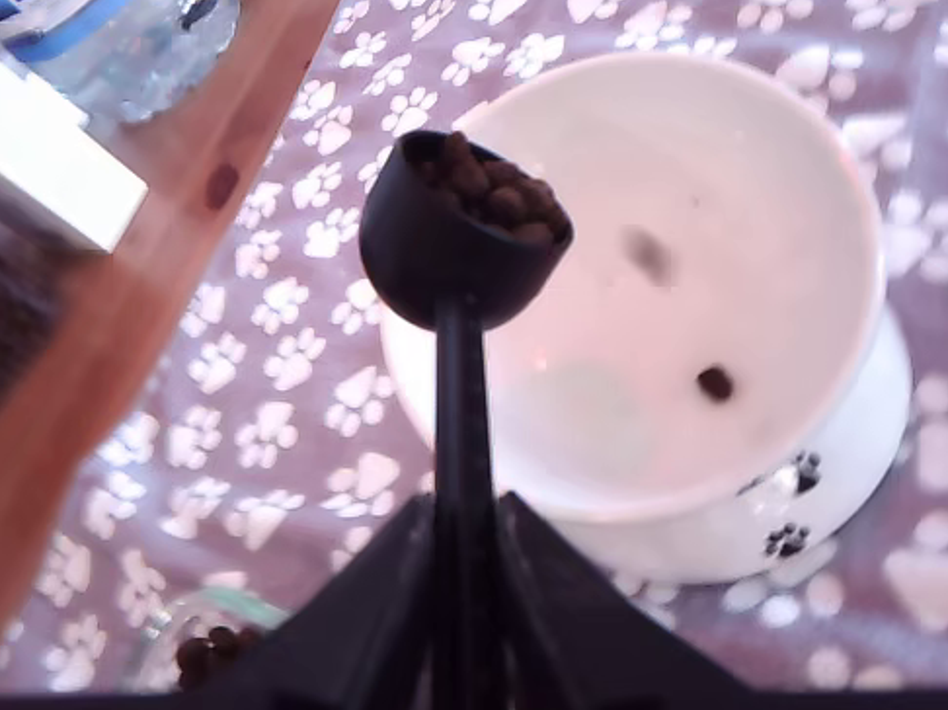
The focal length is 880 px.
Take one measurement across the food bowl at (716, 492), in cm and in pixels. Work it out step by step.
Physical size: about 14.4 cm
Edges: (665, 55), (718, 579)
Size in the image = sqrt((718 - 665)^2 + (579 - 55)^2) = 527 px
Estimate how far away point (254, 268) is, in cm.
45.3
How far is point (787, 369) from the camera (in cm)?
21.3
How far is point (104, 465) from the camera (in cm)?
41.7
